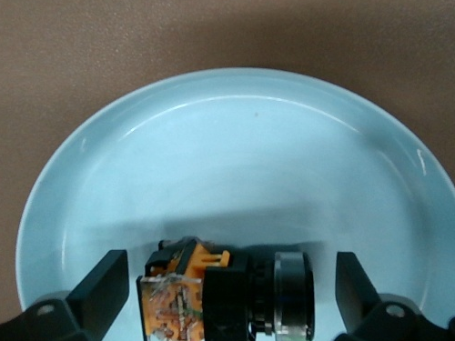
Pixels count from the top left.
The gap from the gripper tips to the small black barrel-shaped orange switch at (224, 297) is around 1.3 inches.
